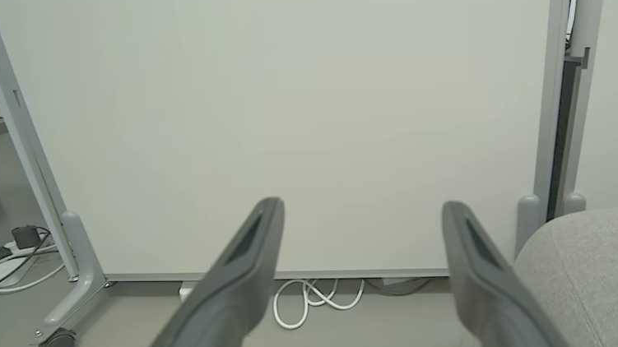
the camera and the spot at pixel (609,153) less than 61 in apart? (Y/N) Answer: Y
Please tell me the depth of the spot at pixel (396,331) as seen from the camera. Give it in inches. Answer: 30.1 in
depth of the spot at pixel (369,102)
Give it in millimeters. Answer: 699 mm
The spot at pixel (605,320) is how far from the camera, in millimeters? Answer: 288 mm
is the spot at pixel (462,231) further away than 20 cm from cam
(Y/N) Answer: N
